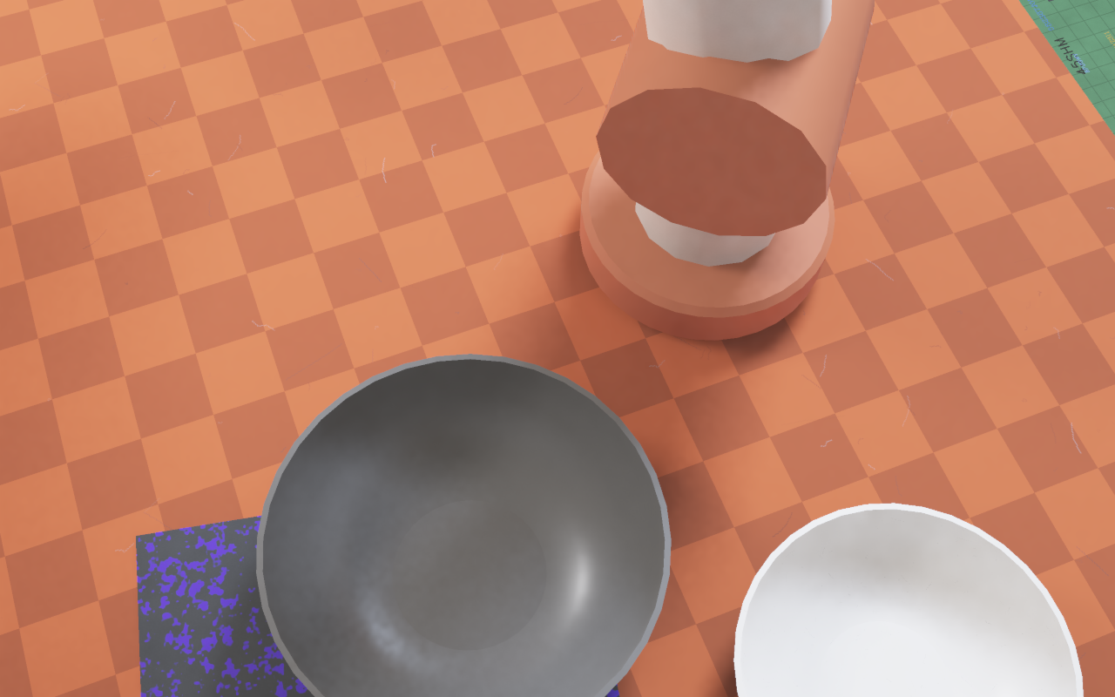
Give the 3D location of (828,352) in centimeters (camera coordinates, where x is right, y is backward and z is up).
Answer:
(15.2, -70.5, -0.2)

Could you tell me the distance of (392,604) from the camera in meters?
0.631

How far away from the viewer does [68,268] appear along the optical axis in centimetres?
71.9

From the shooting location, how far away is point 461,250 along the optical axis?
28.73 inches

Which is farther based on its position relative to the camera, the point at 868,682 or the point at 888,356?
the point at 888,356

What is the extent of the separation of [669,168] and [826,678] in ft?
0.857

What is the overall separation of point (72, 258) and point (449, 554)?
0.284m

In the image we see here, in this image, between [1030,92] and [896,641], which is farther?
[1030,92]

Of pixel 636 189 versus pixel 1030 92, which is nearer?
pixel 636 189

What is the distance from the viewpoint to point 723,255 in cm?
68.0

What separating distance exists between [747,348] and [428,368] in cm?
18.7

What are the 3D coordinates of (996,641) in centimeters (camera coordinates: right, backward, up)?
(21.6, -61.9, -14.4)

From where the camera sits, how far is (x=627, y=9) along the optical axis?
814 mm

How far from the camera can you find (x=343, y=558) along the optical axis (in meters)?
0.633

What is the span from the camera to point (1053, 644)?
1.961 ft

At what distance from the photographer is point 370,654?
61.1 centimetres

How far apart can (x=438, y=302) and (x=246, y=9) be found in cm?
25.1
